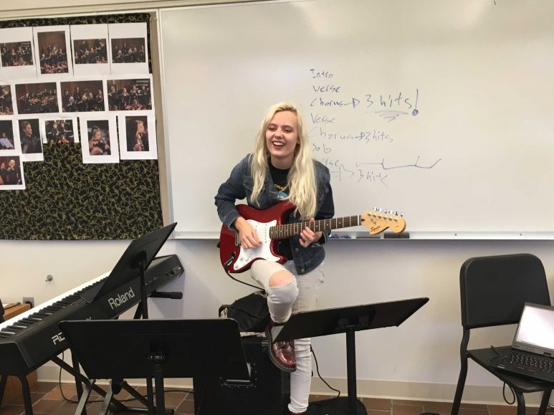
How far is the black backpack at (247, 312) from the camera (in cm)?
235.9
